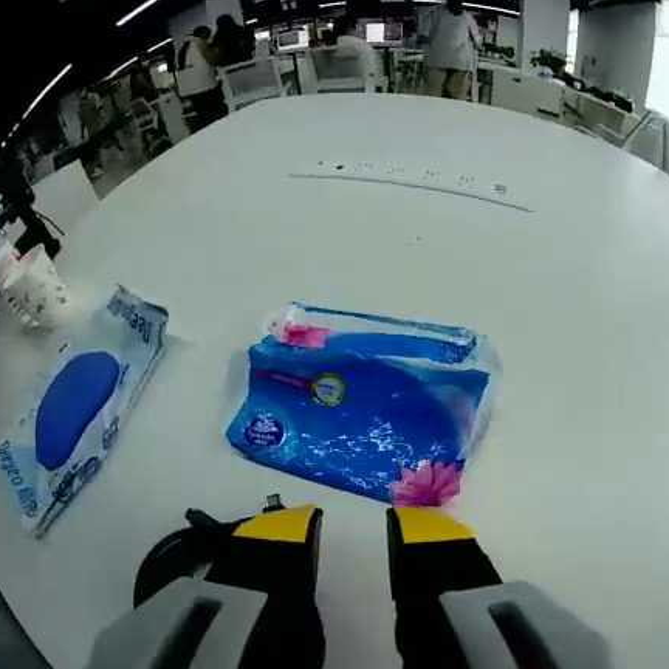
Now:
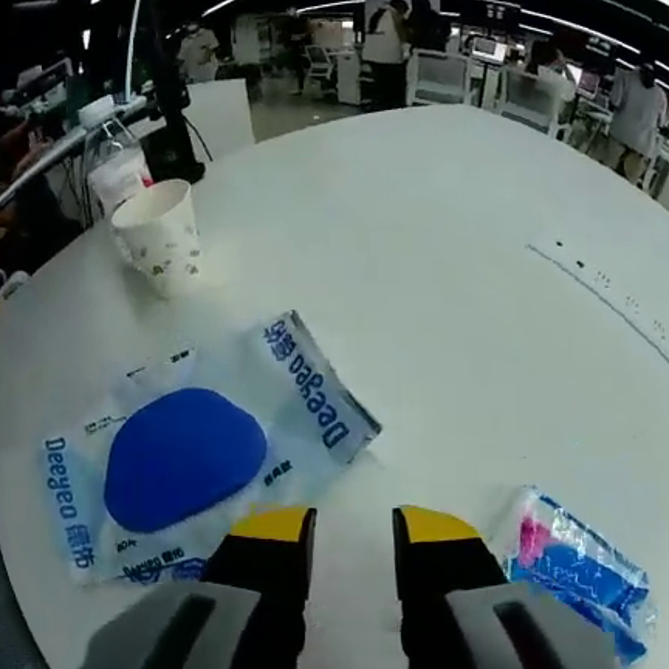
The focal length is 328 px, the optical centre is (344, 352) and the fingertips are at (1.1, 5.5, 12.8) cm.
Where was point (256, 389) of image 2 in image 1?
[106, 337]
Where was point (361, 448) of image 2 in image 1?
[162, 331]
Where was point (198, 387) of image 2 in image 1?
[76, 356]
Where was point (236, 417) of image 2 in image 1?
[99, 358]
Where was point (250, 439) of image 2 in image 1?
[108, 366]
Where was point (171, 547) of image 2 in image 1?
[76, 459]
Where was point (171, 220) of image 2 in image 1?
[37, 269]
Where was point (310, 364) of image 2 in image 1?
[130, 304]
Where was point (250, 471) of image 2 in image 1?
[112, 383]
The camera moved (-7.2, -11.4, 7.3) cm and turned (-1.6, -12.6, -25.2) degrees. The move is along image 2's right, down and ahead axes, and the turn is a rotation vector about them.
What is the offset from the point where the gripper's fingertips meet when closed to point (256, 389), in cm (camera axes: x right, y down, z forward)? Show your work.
In image 1: (106, 337)
Lens distortion: too large to triangulate
Depth ≈ 18.7 cm
Right of the camera ≈ -5.2 cm
Down from the camera ≈ 2.2 cm
Offset = (right, down, depth) − fingertips = (-5.2, 2.2, 18.7) − (1.1, 5.5, 12.8) = (-6.3, -3.3, 5.9) cm
Would the fingertips close on that exact spot? no
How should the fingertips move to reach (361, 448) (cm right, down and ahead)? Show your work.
In image 1: (162, 331)
Lens distortion: too large to triangulate
Depth ≈ 16.2 cm
Right of the camera ≈ 0.8 cm
Down from the camera ≈ 4.9 cm
Offset = (right, down, depth) − fingertips = (0.8, 4.9, 16.2) − (1.1, 5.5, 12.8) = (-0.3, -0.6, 3.4) cm
Would the fingertips close on that exact spot? no
